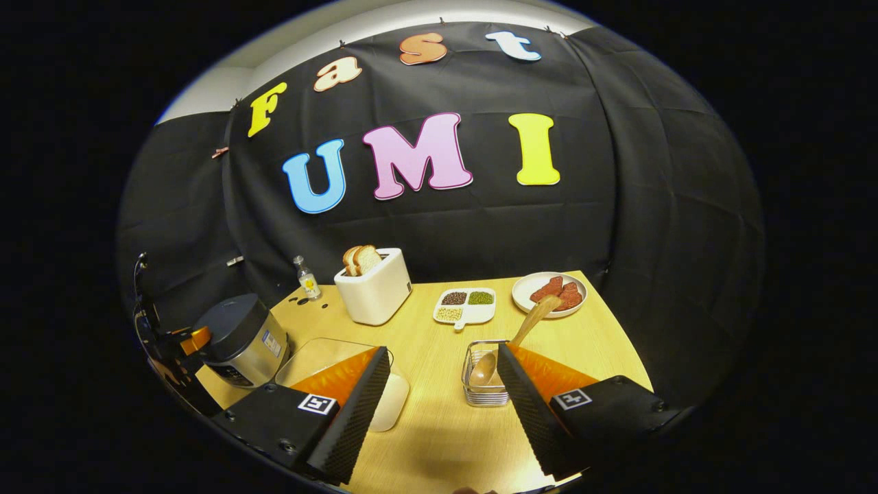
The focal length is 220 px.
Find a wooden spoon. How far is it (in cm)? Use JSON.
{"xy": [483, 376], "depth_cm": 27.0}
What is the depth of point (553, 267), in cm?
79.2
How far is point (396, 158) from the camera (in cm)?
67.8
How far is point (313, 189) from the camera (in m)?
0.75
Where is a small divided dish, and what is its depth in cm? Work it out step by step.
Position in the image: (458, 313)
Endpoints: (433, 311), (495, 308)
Apparent size = √((495 - 433)² + (311 - 308)²) = 62 px
Real size ≈ 15.8 cm
Distance from the camera = focal length × real size / apparent size = 220 × 15.8 / 62 = 56.1 cm
